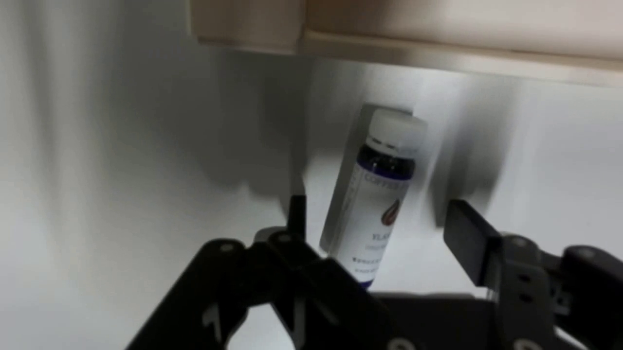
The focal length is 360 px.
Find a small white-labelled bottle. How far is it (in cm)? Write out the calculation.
Position in the image: (370, 218)
Edges: (348, 186), (400, 206)
Apparent size = sqrt((400 - 348)**2 + (206 - 186)**2) = 56 px
Real size ~ 2.3 cm
Depth = focal length * real size / apparent size = 360 * 2.3 / 56 = 14.8 cm
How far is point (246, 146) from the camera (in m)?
0.153
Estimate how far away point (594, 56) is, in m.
0.141
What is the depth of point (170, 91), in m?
0.143
